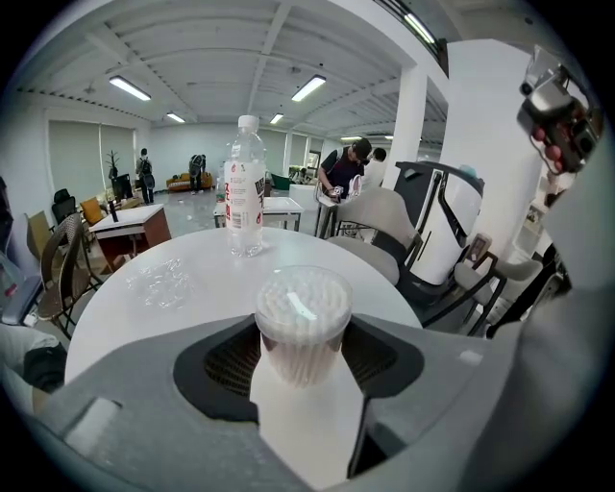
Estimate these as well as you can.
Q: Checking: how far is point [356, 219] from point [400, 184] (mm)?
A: About 549 millimetres, straight-line.
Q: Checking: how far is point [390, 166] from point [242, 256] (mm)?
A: About 1889 millimetres, straight-line.
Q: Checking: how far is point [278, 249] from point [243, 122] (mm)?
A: About 232 millimetres, straight-line.
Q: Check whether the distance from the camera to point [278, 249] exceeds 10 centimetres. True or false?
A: True
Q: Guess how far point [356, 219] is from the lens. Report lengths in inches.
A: Maybe 36.8 inches.
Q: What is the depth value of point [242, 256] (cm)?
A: 25.8 centimetres, roughly.
